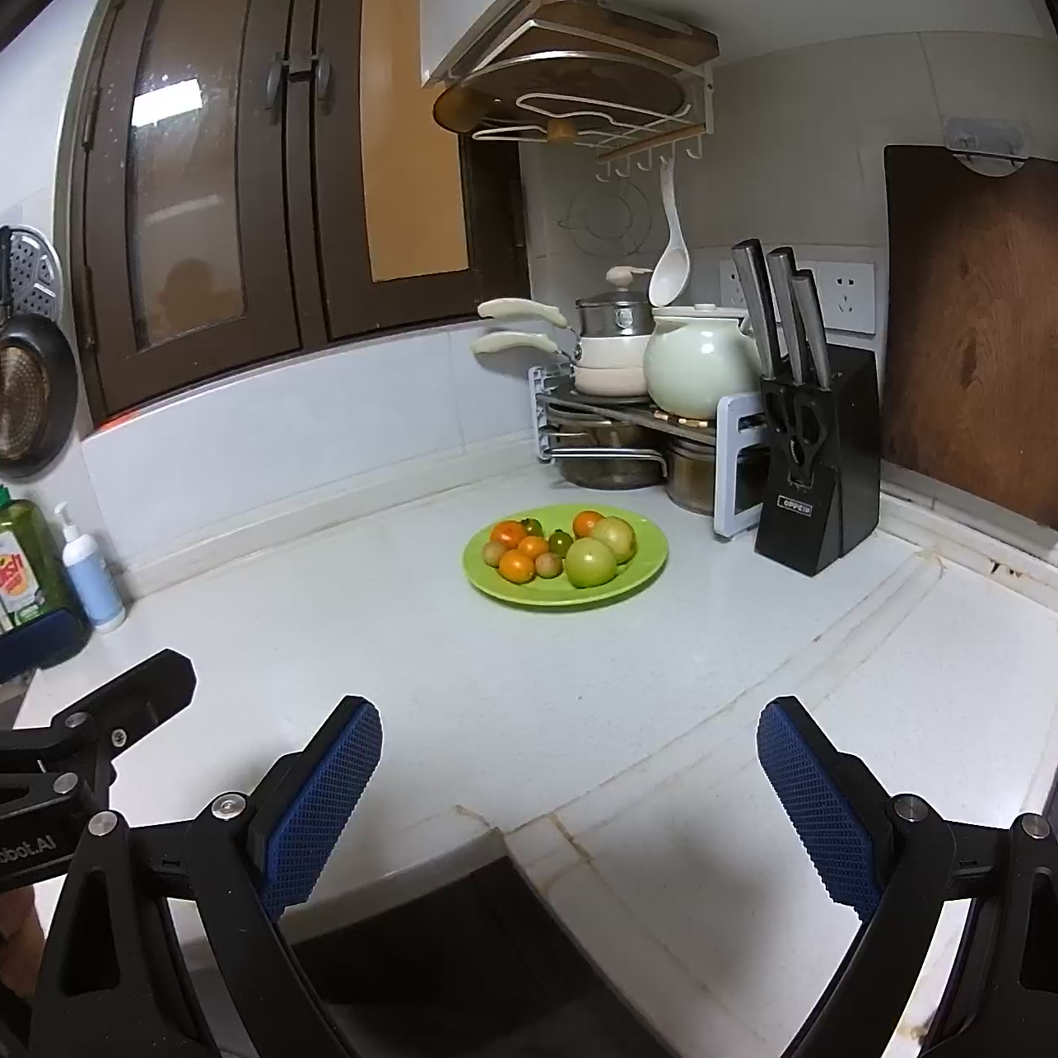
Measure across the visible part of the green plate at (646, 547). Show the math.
True size: about 21.9 cm
Edge pixels: (463, 556), (667, 556)
Apparent size = 667 - 463 = 204 px
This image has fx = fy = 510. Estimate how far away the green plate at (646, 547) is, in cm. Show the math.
Depth = focal length * true size / apparent size = 510 * 21.9 / 204 = 54.8 cm
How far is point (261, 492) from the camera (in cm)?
63.6
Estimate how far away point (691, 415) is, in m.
0.56
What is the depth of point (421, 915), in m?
0.26
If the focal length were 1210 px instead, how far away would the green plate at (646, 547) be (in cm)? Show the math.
Depth = focal length * true size / apparent size = 1210 * 21.9 / 204 = 129.9 cm
